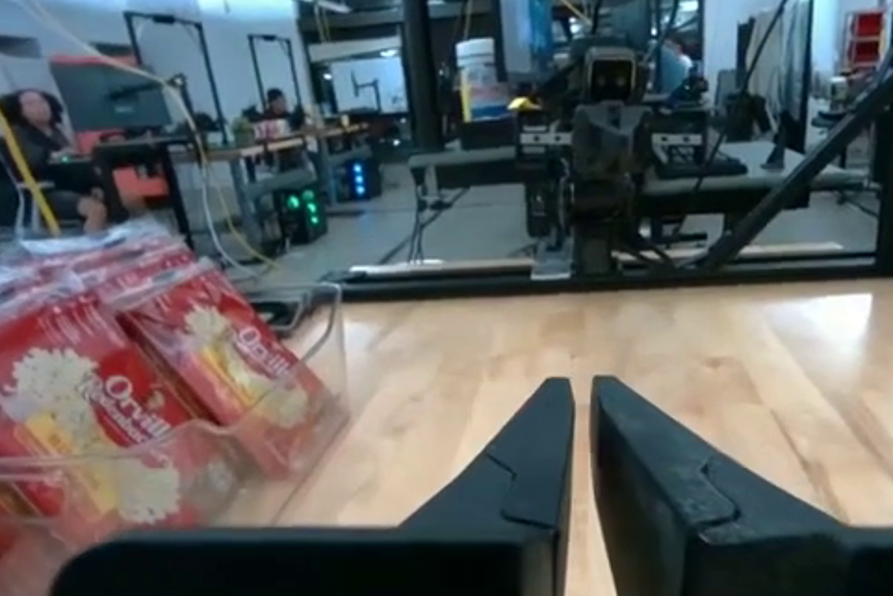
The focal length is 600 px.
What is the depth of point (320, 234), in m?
5.223
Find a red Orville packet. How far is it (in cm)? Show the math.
Pixel: (188, 316)
Edge pixels: (154, 280), (309, 446)
Size in the image = √((309 - 154)² + (446 - 280)²) = 227 px
True size ≈ 16.2 cm
Distance = focal length × true size / size in the image = 600 × 16.2 / 227 = 42.8 cm
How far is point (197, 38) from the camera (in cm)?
483.6
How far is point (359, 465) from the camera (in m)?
0.432
